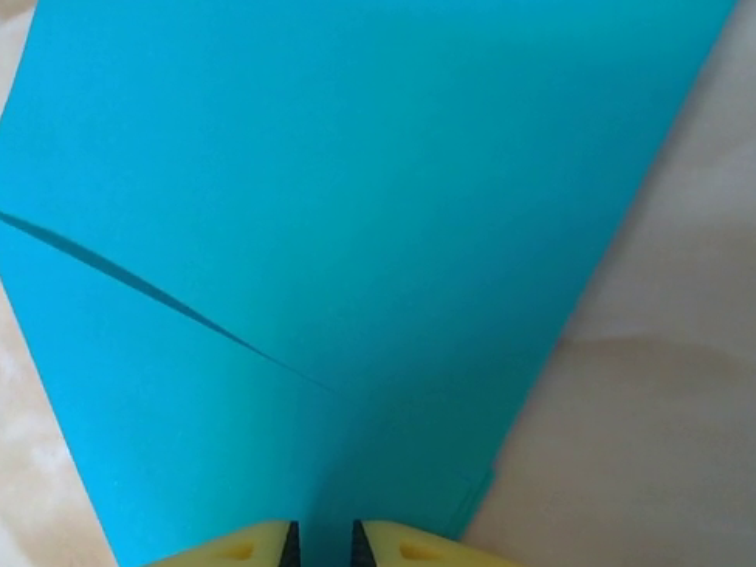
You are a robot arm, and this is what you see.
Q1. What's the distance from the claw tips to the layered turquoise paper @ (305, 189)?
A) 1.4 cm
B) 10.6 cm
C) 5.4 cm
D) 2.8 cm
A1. C

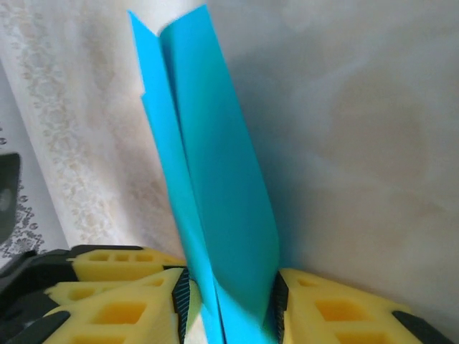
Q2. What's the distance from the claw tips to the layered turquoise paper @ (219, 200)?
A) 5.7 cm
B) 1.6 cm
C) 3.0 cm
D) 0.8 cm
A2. C

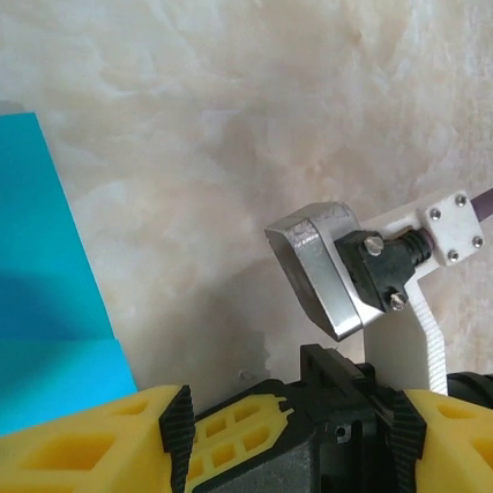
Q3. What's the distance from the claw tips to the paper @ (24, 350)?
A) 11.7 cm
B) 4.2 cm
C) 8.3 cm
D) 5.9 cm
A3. C

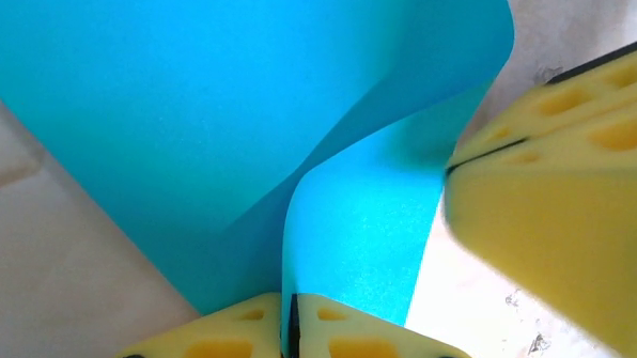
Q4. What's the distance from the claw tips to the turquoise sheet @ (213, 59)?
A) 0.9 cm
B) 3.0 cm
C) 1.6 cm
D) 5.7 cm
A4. D

